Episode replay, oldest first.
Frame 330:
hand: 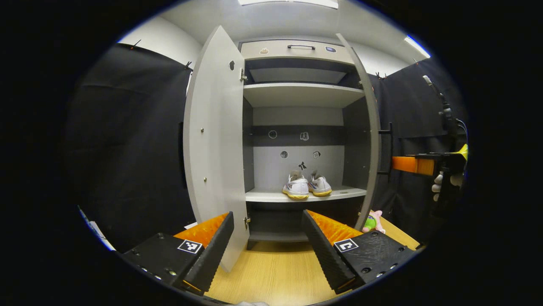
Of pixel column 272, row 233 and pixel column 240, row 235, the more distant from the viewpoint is pixel column 272, row 233.
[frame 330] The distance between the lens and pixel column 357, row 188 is forty-eight centimetres.
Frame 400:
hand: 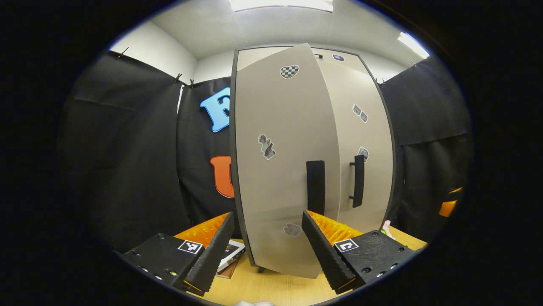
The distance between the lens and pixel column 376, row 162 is twenty-seven centimetres.
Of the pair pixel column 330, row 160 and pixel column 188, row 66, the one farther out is pixel column 188, row 66.
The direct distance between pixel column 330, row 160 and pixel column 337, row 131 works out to six centimetres.
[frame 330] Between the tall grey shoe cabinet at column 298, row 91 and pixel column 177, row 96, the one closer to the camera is the tall grey shoe cabinet at column 298, row 91.
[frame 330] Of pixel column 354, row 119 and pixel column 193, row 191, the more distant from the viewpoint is pixel column 354, row 119.
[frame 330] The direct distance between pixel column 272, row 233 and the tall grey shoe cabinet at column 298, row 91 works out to sixty-three centimetres.
